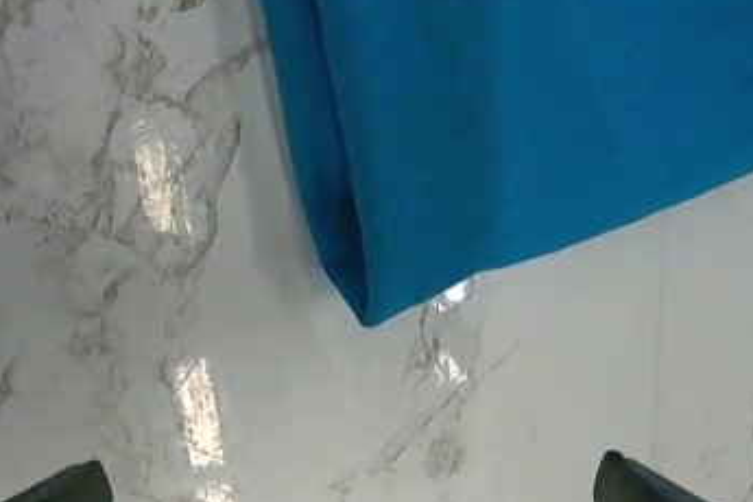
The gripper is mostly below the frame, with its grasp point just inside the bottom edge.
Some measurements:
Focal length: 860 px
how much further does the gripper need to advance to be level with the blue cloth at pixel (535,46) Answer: Estimated 8.2 cm.
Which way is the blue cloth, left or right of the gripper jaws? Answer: For the blue cloth, it's right.
